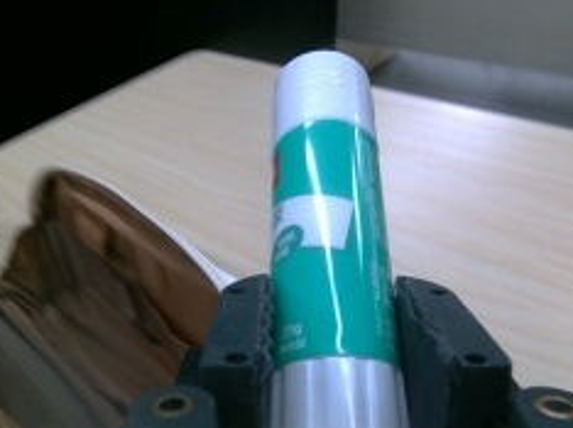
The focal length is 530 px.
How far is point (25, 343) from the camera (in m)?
0.274
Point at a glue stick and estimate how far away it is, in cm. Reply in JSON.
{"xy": [339, 392], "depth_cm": 8.3}
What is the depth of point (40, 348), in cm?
27.5
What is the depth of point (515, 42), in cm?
172.9
